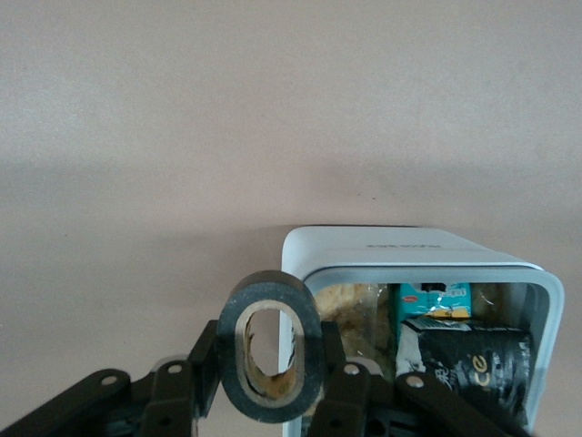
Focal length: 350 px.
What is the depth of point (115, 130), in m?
0.260
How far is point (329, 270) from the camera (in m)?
0.172
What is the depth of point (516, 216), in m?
0.309
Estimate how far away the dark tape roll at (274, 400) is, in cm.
13.7
